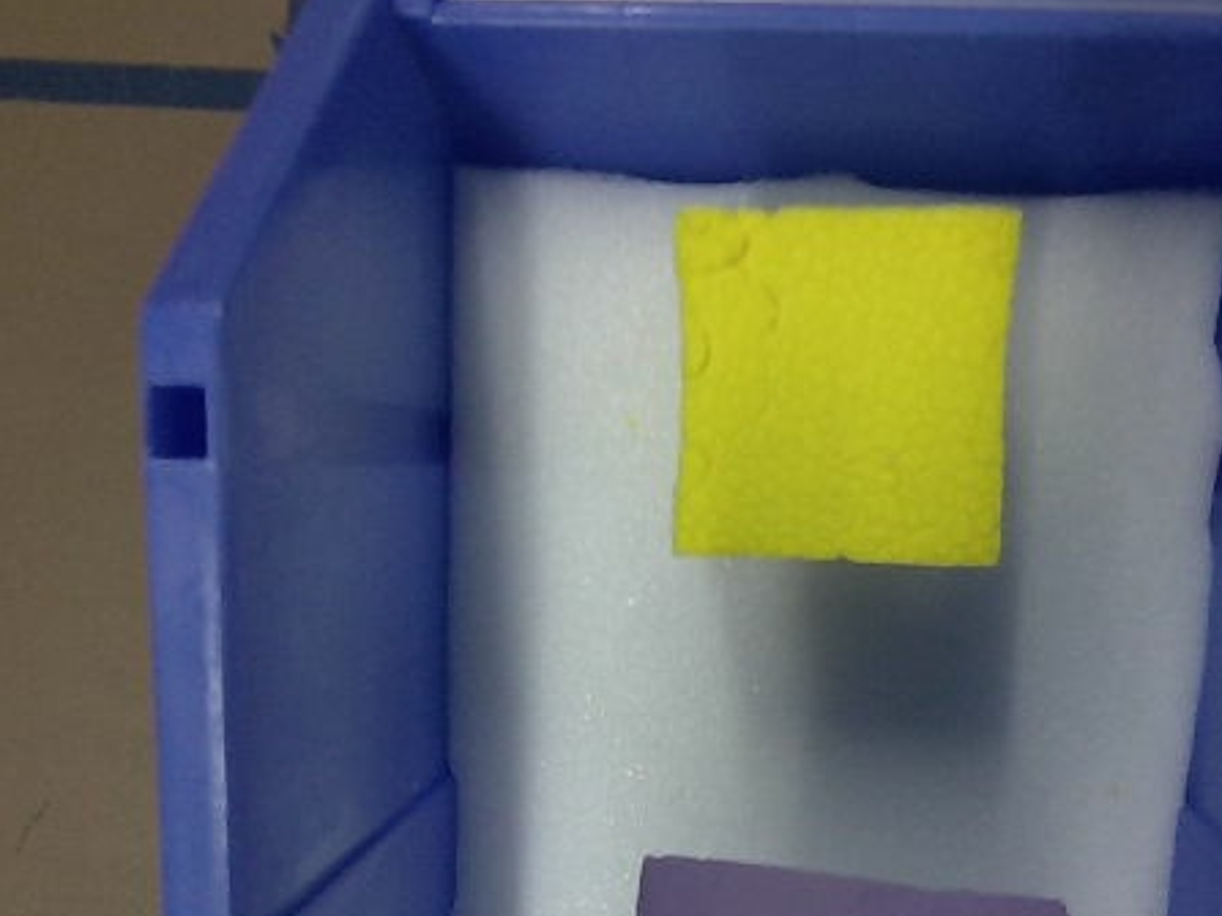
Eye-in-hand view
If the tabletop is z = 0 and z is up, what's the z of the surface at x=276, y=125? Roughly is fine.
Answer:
Its height is 0.10 meters.
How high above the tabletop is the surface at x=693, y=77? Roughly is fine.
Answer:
Its height is 0.06 meters.
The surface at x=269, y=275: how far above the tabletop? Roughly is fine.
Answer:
Its height is 0.12 meters.
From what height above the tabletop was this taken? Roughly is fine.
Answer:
It's 0.31 meters up.
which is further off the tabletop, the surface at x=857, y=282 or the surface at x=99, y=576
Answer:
The surface at x=857, y=282 is higher.
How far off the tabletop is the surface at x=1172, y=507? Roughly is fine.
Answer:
Its height is 0.03 meters.
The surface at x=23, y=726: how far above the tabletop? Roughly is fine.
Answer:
Its height is 0.00 meters.
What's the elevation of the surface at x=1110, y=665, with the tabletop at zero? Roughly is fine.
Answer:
It's 0.03 meters up.
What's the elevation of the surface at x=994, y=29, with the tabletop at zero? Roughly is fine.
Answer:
Its height is 0.07 meters.
